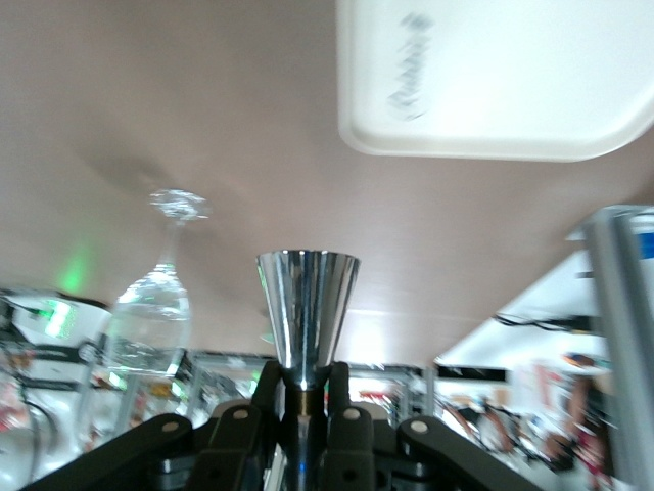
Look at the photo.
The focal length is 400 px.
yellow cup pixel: Yellow cup not found.
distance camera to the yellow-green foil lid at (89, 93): No yellow-green foil lid in view.
